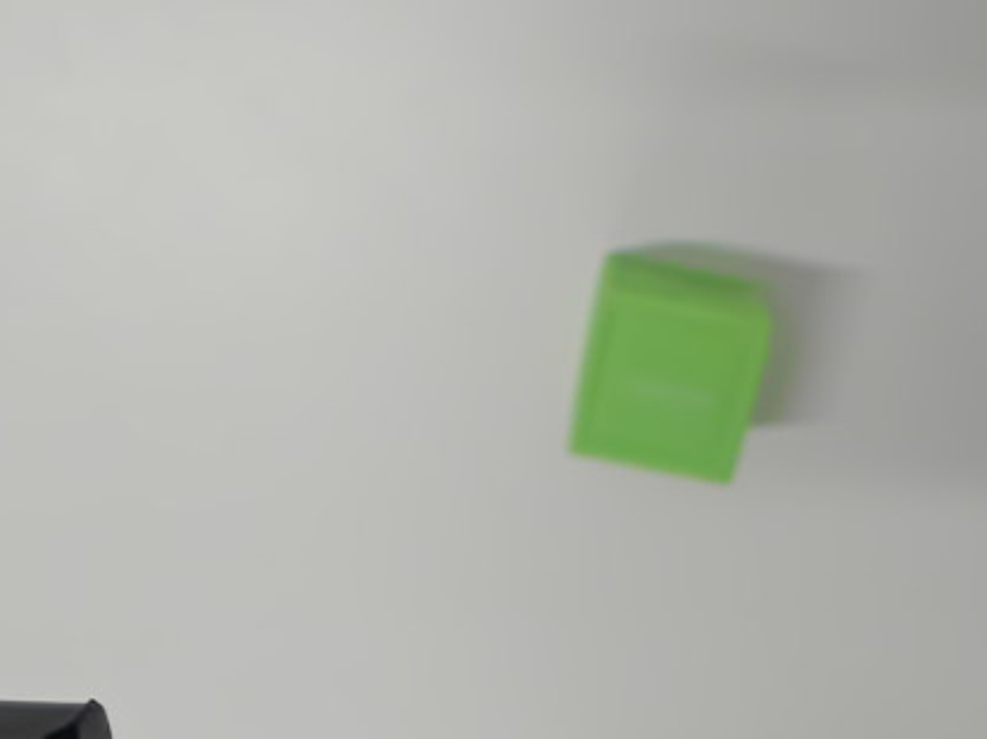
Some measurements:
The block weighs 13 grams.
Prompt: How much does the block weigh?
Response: The block weighs 13 grams.

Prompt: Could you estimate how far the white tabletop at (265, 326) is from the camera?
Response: 16.7 inches

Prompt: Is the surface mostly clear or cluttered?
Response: The surface is mostly clear.

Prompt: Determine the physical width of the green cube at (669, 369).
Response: 2.2 inches

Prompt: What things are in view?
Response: A green block on a pale grey surface, with a black object partly visible at the bottom left corner.

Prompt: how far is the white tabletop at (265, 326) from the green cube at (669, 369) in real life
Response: 5.9 inches

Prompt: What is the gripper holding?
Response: Nothing that can be seen.

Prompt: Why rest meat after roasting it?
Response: Resting helps the meat keep its juices when it is cut.

